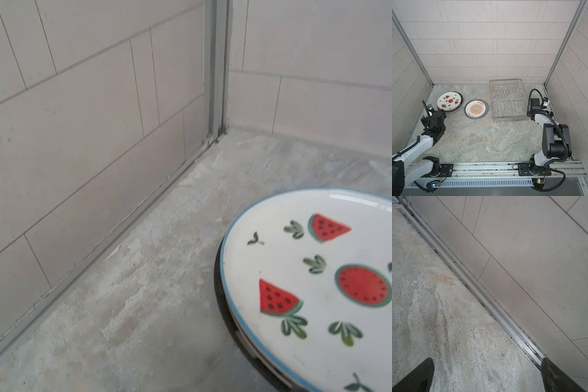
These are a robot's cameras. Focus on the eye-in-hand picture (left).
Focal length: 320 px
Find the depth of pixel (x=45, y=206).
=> around 12.8in
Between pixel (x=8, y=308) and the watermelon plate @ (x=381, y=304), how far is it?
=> around 13.7in
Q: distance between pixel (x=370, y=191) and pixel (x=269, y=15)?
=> around 10.0in
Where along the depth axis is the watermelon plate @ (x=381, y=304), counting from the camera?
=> around 10.6in
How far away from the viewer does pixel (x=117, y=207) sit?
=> around 17.1in
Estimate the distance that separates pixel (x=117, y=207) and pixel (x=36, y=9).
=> around 9.4in
